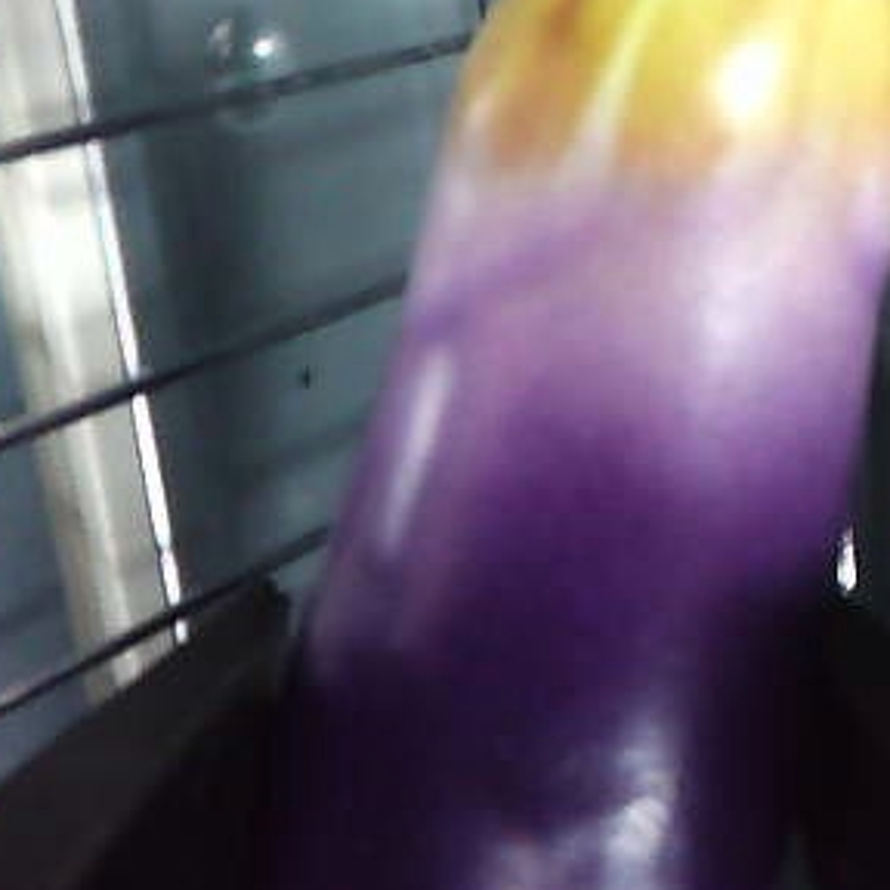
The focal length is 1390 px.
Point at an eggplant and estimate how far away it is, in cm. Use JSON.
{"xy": [533, 823], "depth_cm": 9.8}
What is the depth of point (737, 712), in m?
0.100
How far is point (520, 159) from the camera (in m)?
0.105
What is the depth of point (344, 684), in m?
0.103
